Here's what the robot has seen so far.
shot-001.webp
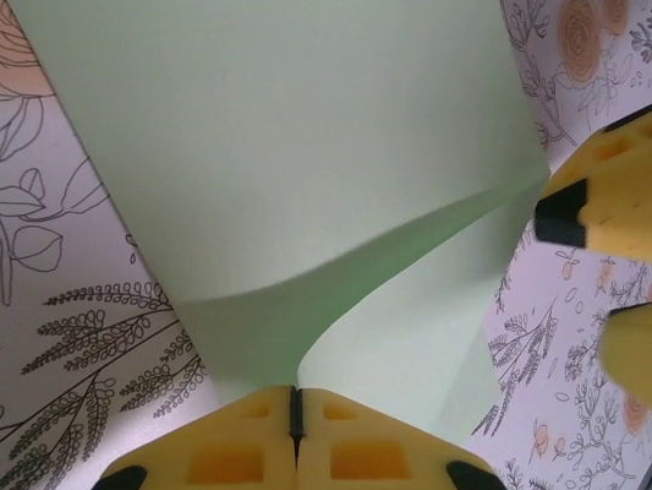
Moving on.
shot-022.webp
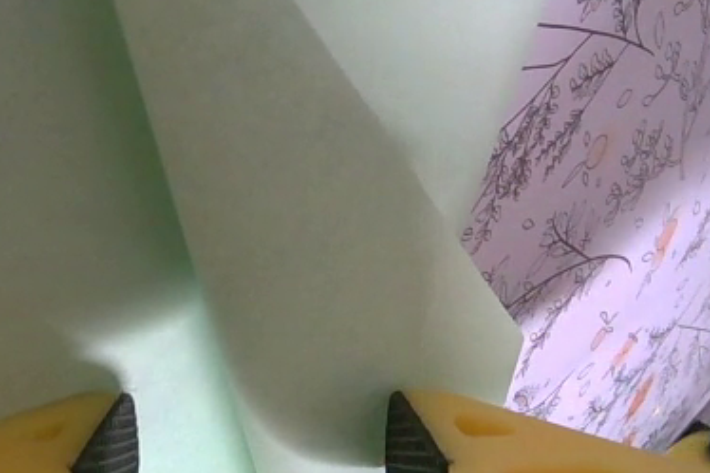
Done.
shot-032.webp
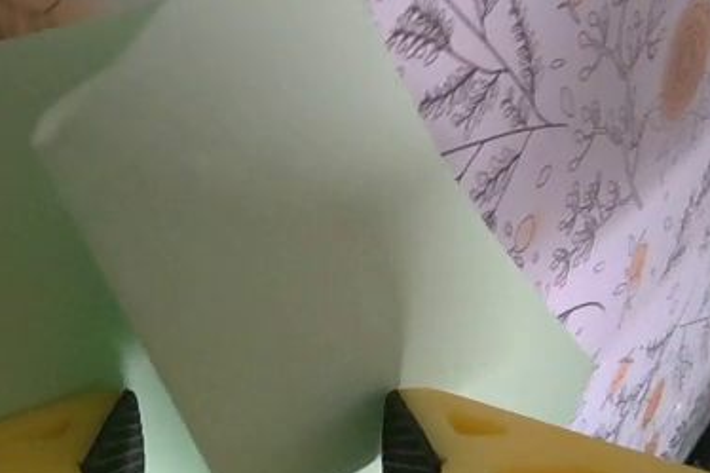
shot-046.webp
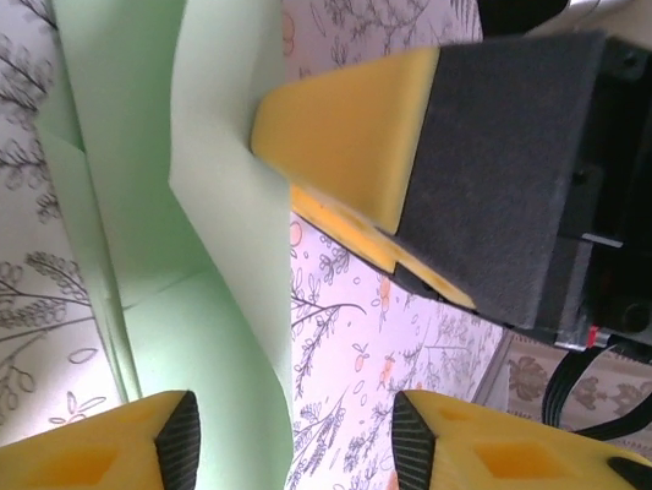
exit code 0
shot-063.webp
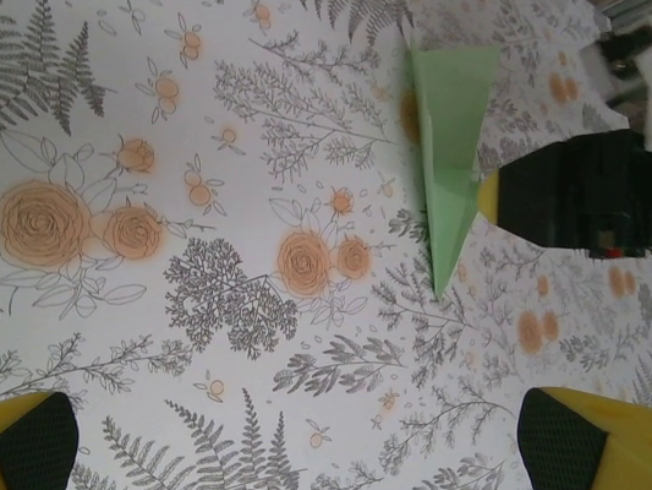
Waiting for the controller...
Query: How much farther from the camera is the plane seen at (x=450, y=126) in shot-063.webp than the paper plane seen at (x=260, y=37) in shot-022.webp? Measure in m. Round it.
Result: 0.29 metres
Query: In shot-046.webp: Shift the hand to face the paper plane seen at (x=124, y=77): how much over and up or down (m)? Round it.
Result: 0.04 metres left, 0.06 metres up
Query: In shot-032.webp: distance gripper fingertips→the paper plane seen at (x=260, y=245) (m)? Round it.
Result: 0.02 metres
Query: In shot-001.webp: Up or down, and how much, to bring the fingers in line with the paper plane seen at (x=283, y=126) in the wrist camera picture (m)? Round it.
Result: 0.04 metres up
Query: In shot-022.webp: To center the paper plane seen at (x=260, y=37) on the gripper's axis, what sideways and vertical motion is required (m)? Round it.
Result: 0.00 metres left, 0.05 metres up
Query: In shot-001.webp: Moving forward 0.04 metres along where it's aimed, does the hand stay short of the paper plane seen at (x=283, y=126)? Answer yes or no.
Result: Yes
